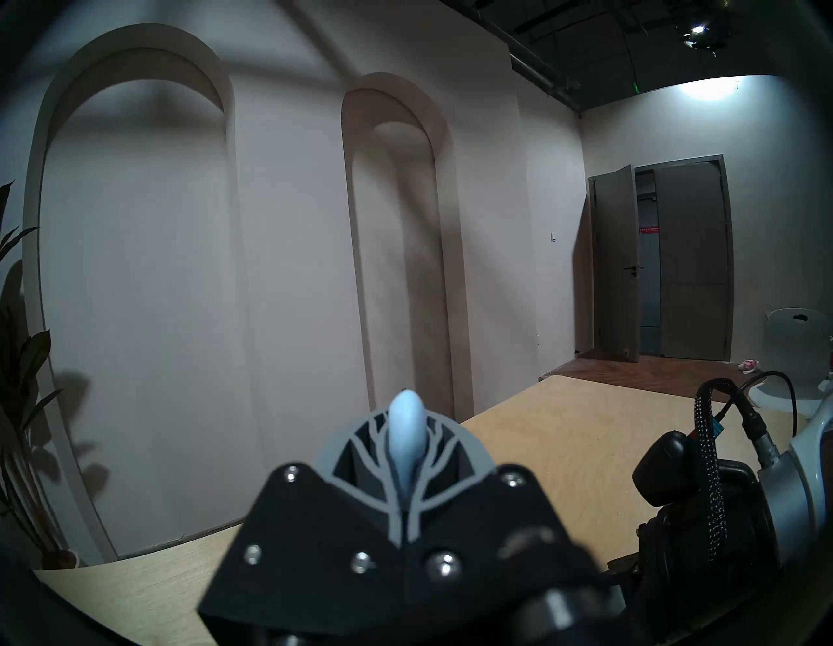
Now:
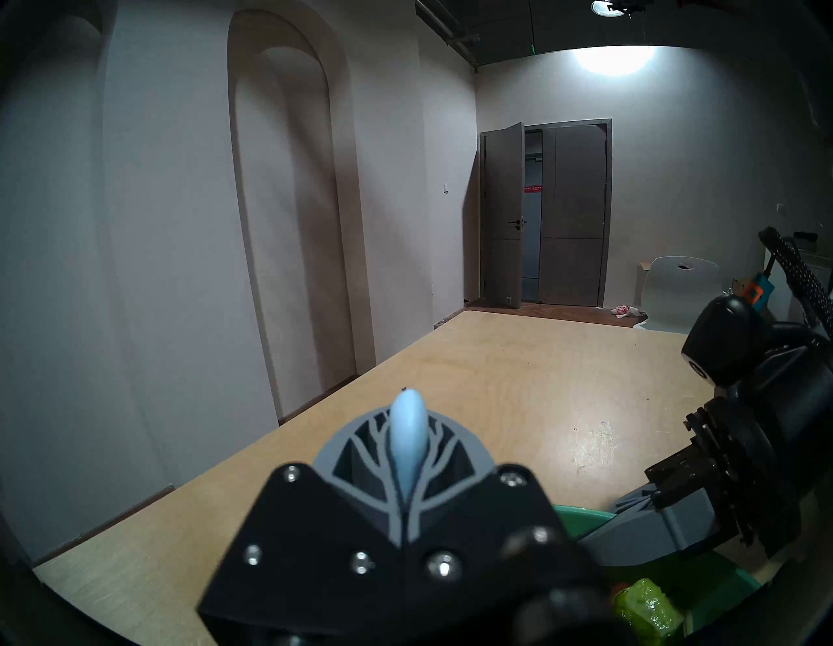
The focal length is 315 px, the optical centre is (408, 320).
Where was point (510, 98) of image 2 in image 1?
[617, 140]
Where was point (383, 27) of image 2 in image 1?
[482, 91]
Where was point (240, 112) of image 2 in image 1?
[356, 182]
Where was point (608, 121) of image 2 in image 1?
[720, 158]
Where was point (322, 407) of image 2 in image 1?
hidden
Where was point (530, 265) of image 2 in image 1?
[649, 313]
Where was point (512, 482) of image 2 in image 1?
on the gripper
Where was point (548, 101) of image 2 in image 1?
[656, 140]
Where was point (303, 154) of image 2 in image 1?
[412, 218]
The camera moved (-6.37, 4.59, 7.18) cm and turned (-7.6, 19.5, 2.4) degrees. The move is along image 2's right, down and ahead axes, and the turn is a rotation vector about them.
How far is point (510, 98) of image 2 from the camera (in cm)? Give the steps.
Match in image 1: (617, 140)
Lens distortion: too large to triangulate
Depth ≈ 364.1 cm
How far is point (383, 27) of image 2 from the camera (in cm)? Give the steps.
Match in image 1: (482, 91)
Lens distortion: too large to triangulate
Depth ≈ 187.0 cm
